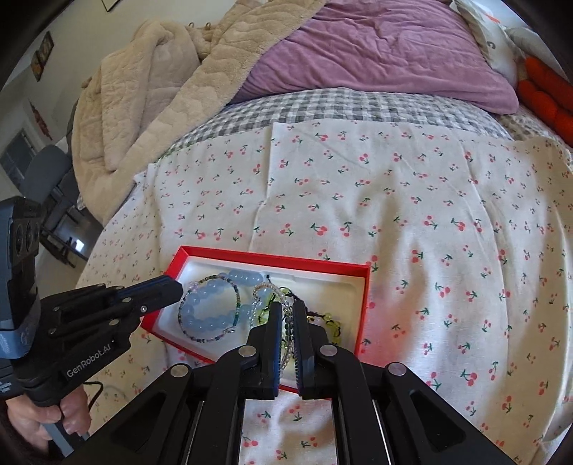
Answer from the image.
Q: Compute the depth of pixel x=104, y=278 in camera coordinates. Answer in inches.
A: Roughly 12.7 in.
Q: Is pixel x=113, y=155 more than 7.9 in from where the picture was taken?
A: Yes.
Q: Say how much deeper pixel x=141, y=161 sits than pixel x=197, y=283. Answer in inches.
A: Roughly 9.7 in.
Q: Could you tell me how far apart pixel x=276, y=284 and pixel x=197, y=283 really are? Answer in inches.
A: Roughly 2.9 in.
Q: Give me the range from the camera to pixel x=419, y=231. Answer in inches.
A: Roughly 7.4 in.
